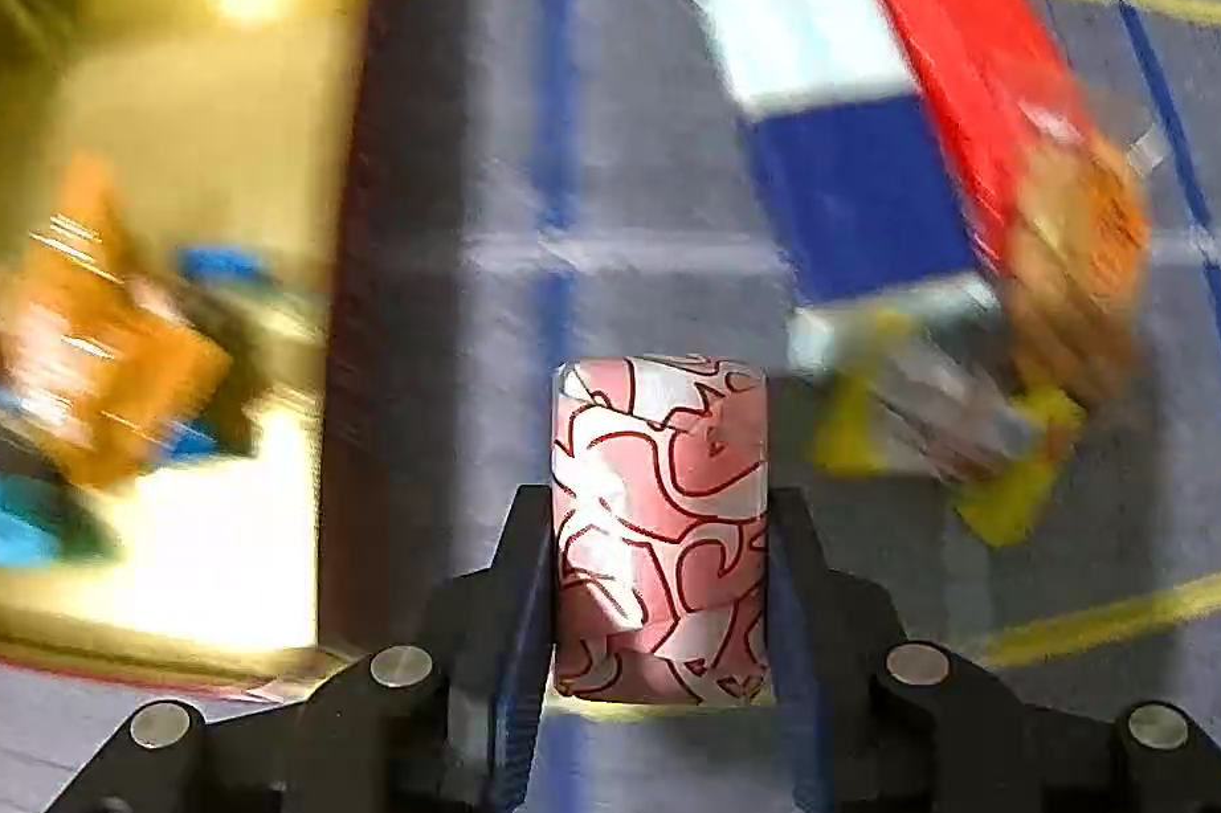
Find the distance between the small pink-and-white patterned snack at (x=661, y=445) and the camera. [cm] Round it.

11cm.

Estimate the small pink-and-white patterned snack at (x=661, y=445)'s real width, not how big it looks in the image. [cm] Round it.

3cm.

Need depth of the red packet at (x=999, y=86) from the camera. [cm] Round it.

21cm.

